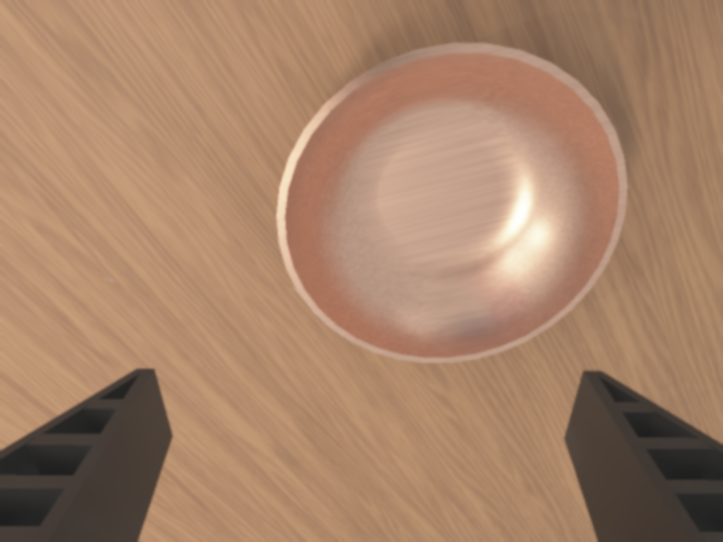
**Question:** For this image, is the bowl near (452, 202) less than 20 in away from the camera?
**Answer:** yes

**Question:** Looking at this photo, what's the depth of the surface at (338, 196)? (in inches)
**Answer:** About 9.3 in from the camera.

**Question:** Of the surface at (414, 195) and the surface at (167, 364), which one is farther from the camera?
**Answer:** The surface at (167, 364), I'd say.

